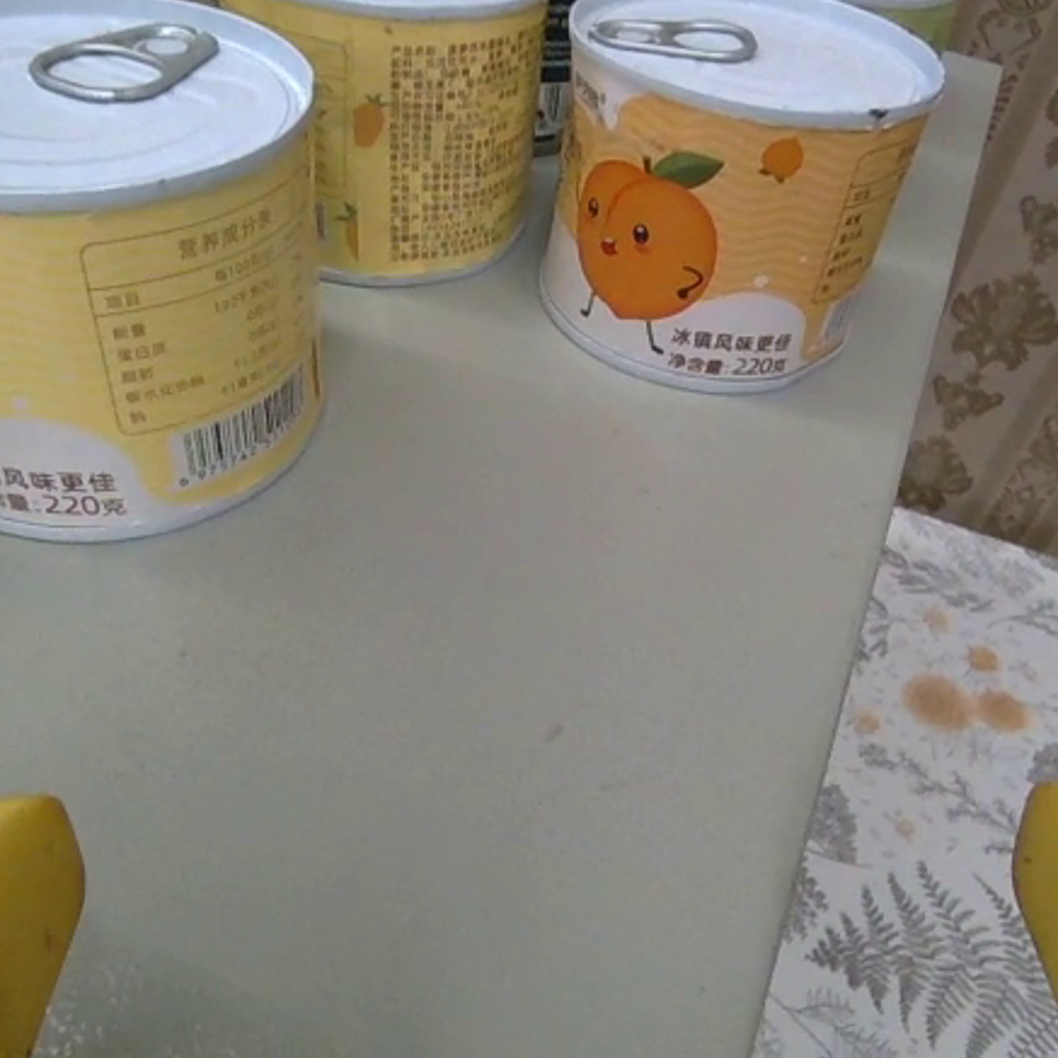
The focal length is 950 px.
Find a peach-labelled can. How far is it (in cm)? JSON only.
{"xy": [749, 115], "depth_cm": 16.2}
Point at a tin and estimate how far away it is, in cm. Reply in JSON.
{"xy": [59, 209], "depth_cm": 11.8}
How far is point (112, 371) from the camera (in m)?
0.135
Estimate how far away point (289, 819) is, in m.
0.124
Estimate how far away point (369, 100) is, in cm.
19.0
